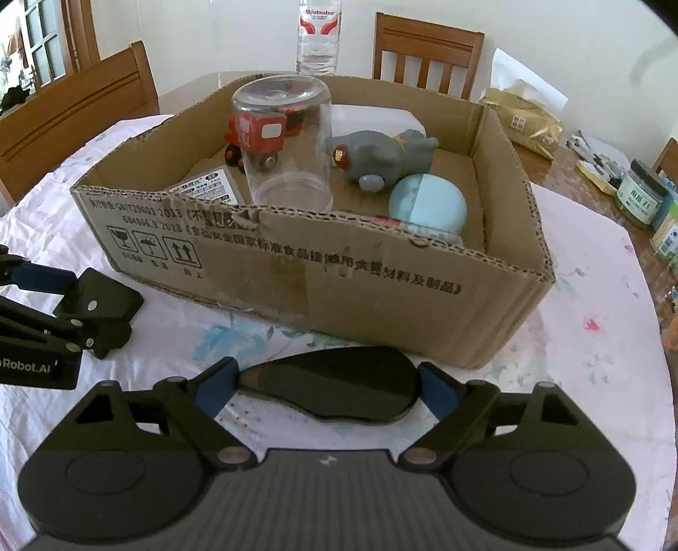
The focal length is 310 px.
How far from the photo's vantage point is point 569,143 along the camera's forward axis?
401mm

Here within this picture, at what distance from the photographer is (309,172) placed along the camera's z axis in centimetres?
15.6

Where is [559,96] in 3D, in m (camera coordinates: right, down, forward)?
(0.292, -0.246, 0.257)

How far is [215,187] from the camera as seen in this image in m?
0.204

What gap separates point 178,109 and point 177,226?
416 mm

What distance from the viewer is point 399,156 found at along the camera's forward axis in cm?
19.0

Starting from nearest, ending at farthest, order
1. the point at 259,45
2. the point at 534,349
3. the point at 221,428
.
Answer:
the point at 221,428, the point at 534,349, the point at 259,45

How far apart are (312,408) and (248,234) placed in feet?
0.255

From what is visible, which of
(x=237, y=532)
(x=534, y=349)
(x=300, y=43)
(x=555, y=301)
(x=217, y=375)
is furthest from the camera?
(x=300, y=43)

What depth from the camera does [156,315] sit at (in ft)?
0.566

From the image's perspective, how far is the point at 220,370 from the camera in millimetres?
118

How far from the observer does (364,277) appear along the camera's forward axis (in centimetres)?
11.7

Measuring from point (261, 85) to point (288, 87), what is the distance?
1.6 cm

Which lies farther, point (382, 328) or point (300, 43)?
point (300, 43)

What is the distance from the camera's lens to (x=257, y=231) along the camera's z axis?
0.379ft

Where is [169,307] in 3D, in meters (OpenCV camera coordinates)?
(-0.097, 0.009, 0.176)

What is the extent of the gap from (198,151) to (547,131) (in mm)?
432

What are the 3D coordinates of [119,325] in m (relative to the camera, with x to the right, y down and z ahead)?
(-0.121, 0.020, 0.154)

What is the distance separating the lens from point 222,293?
0.523ft

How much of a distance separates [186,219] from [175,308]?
7.4cm

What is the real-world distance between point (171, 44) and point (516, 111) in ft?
5.173

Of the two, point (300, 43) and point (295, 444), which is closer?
point (295, 444)

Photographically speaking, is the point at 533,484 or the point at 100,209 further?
the point at 100,209
